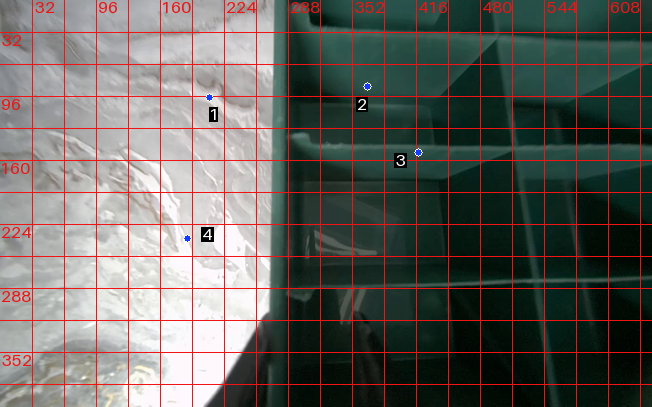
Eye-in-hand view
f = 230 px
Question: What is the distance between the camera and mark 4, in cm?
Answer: 16.3 centimetres

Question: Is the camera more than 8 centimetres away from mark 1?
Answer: yes

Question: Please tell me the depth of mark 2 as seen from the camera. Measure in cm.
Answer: 14.8 centimetres

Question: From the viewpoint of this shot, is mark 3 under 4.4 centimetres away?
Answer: no

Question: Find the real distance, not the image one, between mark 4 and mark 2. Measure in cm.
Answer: 15.7 centimetres

